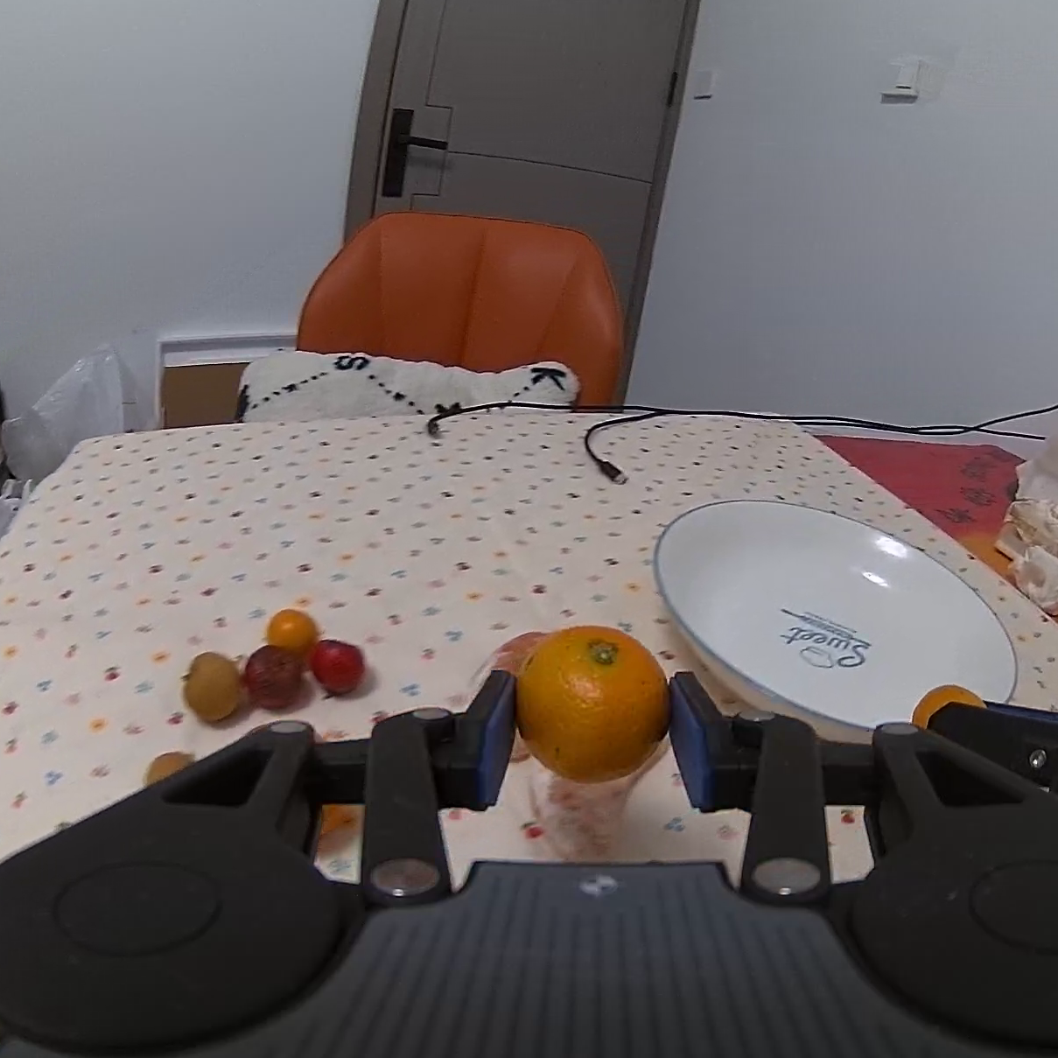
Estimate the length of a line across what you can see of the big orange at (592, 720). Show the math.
True span ≈ 3.7 cm
Edge pixels: (592, 627), (592, 782)
Apparent span = 782 − 627 = 155 px
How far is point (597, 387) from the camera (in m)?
0.897
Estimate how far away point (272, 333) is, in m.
1.499
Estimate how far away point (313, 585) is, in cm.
32.0
